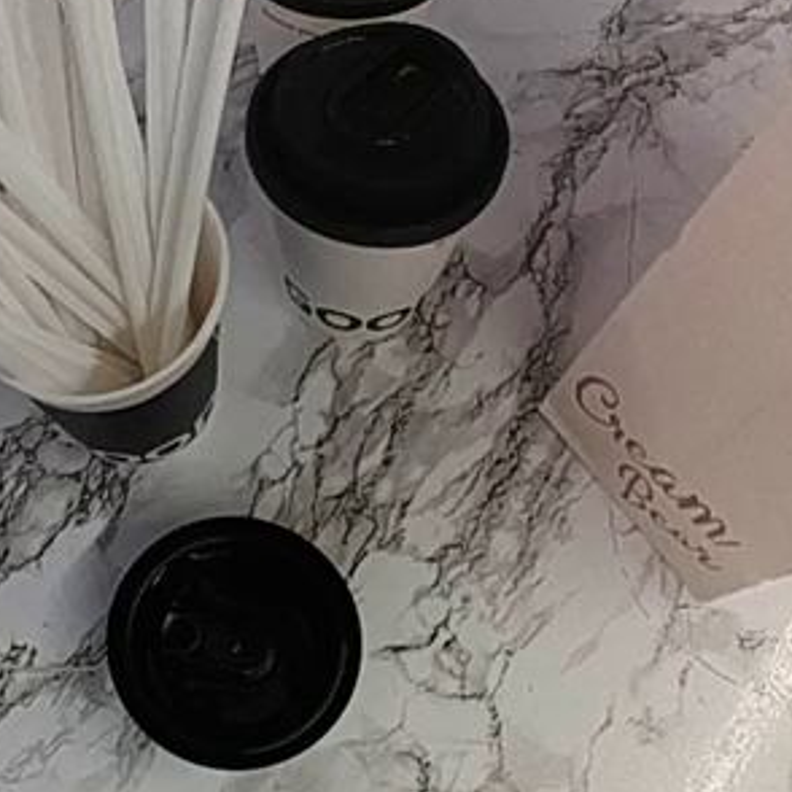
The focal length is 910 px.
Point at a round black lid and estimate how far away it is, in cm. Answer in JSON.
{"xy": [235, 637], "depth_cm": 32.5}
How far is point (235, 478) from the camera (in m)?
0.363
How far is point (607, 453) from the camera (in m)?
0.360
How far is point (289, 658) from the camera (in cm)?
32.3
